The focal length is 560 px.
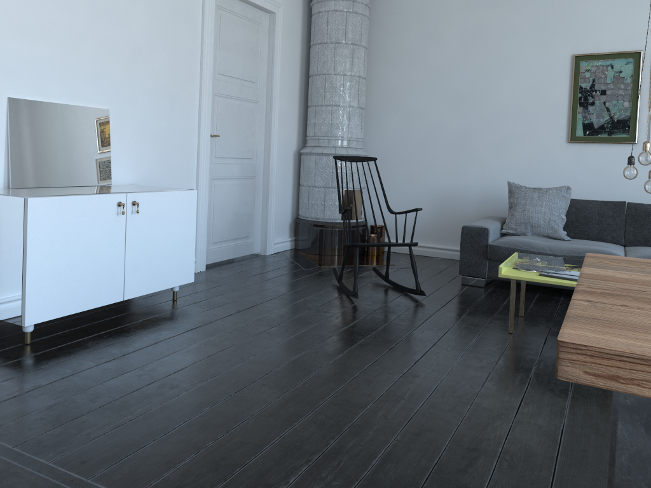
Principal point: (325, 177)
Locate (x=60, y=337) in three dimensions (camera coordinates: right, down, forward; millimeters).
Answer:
(-1367, 823, 2883)

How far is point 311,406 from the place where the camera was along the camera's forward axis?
2207mm

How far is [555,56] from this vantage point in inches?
207

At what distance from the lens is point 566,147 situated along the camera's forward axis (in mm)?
5216

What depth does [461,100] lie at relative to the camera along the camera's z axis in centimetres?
566

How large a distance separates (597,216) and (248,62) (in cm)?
335

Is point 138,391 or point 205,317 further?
point 205,317

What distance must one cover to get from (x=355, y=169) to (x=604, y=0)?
2.75m

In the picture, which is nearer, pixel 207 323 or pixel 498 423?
pixel 498 423

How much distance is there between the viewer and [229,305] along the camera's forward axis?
11.8 ft

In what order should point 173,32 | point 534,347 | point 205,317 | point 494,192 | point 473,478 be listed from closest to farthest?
1. point 473,478
2. point 534,347
3. point 205,317
4. point 173,32
5. point 494,192

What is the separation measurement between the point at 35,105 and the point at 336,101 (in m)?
3.01

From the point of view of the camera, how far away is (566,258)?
9953 mm

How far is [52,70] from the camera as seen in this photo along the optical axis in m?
3.33

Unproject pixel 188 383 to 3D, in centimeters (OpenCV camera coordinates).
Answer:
(-58, 87, 237)

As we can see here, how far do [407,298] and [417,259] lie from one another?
167 cm

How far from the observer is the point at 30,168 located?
3190 millimetres

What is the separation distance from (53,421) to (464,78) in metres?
4.73

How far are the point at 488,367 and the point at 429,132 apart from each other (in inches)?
134

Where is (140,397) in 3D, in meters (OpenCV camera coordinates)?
(-0.73, 0.87, 2.22)

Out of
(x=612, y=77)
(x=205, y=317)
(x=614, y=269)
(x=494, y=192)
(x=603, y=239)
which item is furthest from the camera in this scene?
(x=494, y=192)

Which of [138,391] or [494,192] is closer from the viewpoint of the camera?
[138,391]

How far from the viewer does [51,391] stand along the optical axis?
7.34ft
